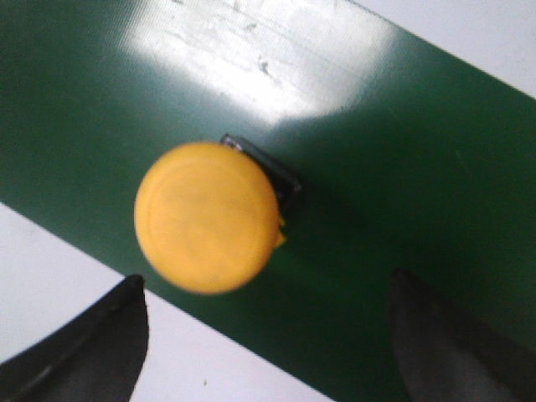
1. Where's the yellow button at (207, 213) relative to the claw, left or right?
left
